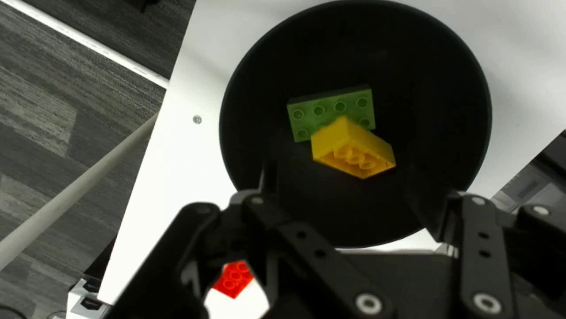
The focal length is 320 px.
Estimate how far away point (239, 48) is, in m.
0.256
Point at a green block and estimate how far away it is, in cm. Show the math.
Position in the image: (325, 114)
Edge pixels: (290, 121), (373, 107)
Span in pixels = √((373 - 290)² + (121 - 107)²) = 84 px
Actual span ≈ 6.3 cm
Distance = focal length · actual span / span in pixels = 320 · 6.3 / 84 = 24.0 cm
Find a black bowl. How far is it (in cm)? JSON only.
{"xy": [411, 71], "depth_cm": 23.1}
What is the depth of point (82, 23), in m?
1.079
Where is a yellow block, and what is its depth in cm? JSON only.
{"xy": [353, 148], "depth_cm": 23.2}
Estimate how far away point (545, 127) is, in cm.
25.5
